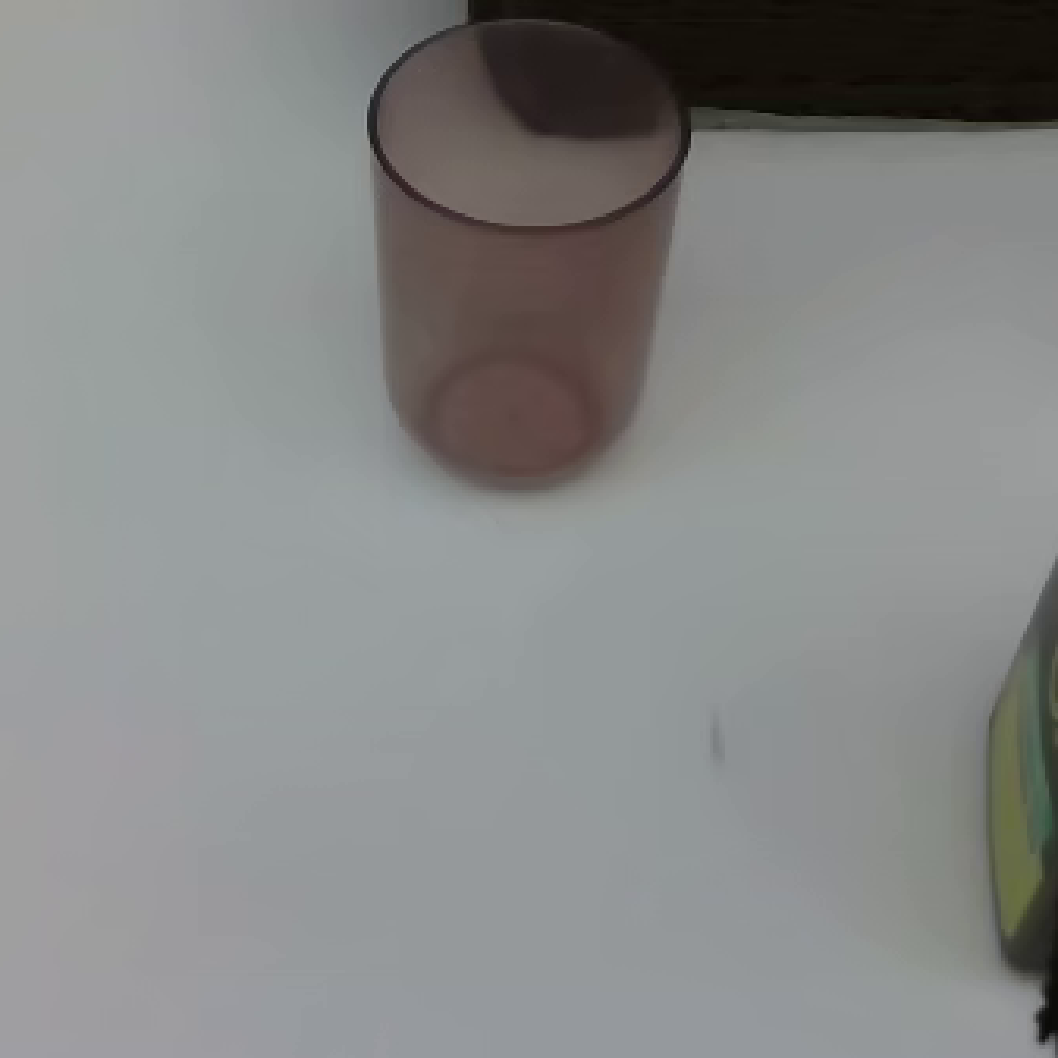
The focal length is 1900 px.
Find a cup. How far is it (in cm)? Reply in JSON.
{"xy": [525, 249], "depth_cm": 39.5}
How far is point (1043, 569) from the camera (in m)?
0.45
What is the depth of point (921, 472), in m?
0.47
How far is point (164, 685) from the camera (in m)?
0.43
